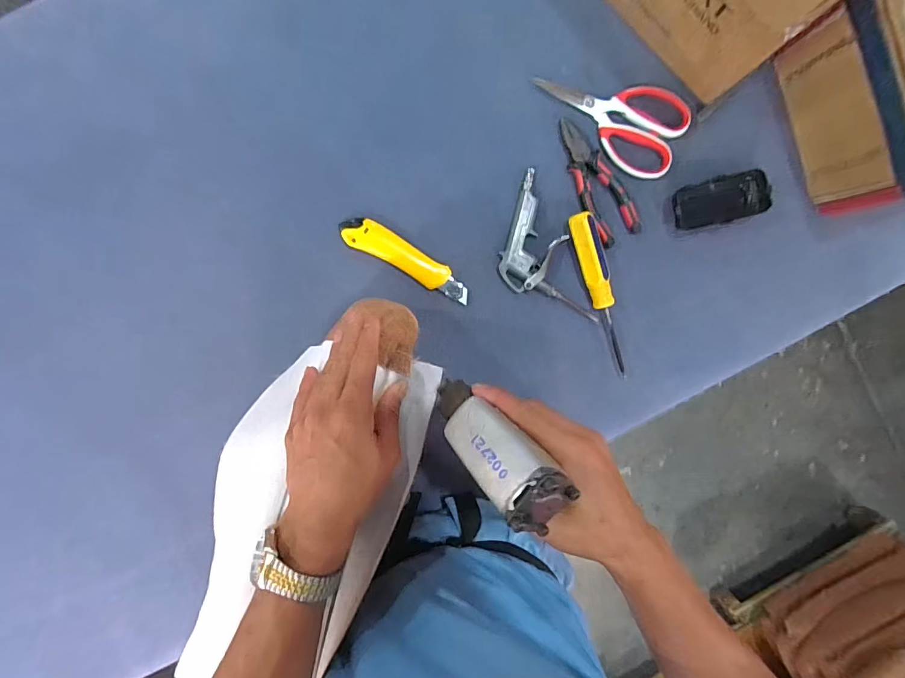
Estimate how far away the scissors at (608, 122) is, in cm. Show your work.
Edges: (540, 89), (682, 98)
Actual size across the view ≈ 16.3 cm
Apparent size = √((682 - 540)² + (98 - 89)²) = 142 px
Focal length ≈ 440 px
Depth = focal length · actual size / apparent size = 440 · 16.3 / 142 = 50.5 cm
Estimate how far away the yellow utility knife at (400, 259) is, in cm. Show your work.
Edges: (340, 223), (468, 291)
Actual size across the view ≈ 16.9 cm
Apparent size = √((468 - 340)² + (291 - 223)²) = 145 px
Depth = focal length · actual size / apparent size = 440 · 16.9 / 145 = 51.3 cm
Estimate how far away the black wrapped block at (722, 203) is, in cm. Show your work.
Edges: (671, 209), (771, 190)
Actual size across the view ≈ 11.9 cm
Apparent size = √((771 - 671)² + (209 - 190)²) = 102 px
Depth = focal length · actual size / apparent size = 440 · 11.9 / 102 = 51.3 cm
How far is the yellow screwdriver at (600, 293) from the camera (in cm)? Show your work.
Edges: (576, 214), (625, 373)
Actual size across the view ≈ 19.7 cm
Apparent size = √((625 - 576)² + (373 - 214)²) = 166 px
Depth = focal length · actual size / apparent size = 440 · 19.7 / 166 = 52.2 cm
